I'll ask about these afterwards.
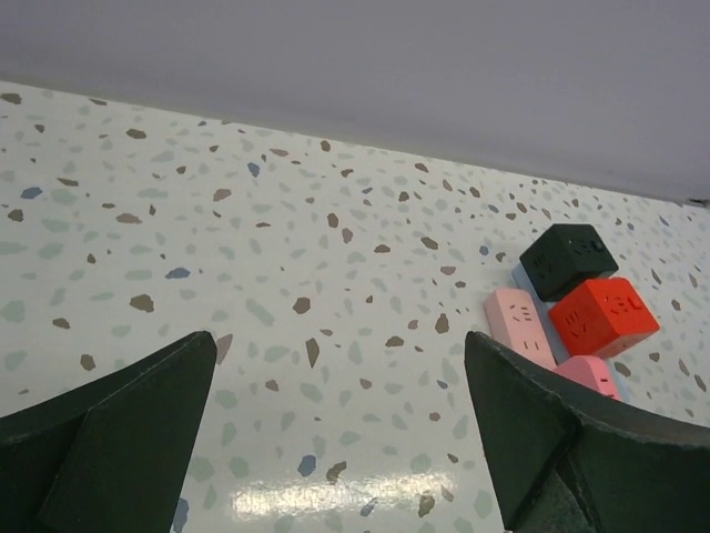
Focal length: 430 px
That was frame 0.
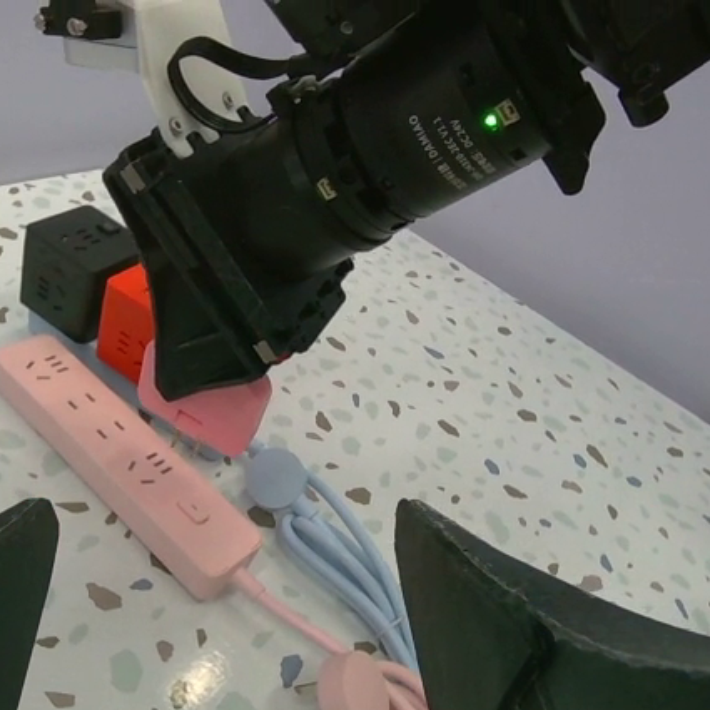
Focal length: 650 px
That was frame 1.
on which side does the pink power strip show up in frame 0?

Right

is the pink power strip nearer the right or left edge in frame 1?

Left

